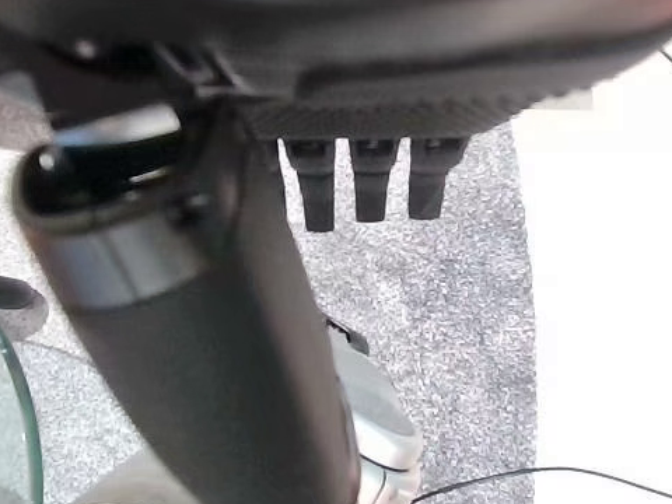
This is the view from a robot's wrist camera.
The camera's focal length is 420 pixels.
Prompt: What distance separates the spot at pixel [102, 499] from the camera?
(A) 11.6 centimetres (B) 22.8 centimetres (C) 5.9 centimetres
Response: (A) 11.6 centimetres

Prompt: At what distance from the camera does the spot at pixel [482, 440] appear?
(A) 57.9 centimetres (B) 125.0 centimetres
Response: (A) 57.9 centimetres

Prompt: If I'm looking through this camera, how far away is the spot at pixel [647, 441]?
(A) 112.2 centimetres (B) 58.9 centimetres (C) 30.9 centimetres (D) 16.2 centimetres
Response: (B) 58.9 centimetres

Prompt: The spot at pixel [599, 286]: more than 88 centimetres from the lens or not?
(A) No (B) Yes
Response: (A) No

